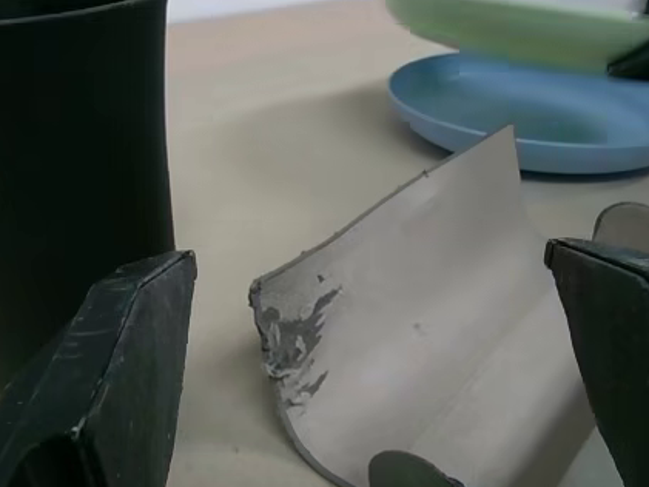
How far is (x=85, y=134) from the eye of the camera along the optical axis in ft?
0.457

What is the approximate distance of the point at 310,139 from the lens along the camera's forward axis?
362 mm

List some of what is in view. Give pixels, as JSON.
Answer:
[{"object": "light blue plate", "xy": [558, 111]}]

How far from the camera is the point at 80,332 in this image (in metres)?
0.070

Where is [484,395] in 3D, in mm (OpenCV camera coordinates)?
(48, 45, 186)

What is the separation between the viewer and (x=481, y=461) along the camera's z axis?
0.165 metres

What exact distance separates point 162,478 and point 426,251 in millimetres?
145

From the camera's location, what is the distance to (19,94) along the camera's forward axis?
126 mm

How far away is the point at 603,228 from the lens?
9.29 inches

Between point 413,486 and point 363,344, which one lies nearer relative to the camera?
point 413,486

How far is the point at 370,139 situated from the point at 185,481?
0.248 meters

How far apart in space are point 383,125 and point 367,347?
219mm

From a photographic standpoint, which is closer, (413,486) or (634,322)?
(634,322)

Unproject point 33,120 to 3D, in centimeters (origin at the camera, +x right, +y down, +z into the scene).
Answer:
(-6.4, -2.7, 13.0)

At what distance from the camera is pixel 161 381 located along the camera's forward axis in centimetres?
8.3

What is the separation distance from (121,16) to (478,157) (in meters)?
0.141

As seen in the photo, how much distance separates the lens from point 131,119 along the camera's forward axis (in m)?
0.149

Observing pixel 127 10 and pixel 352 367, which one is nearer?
pixel 127 10
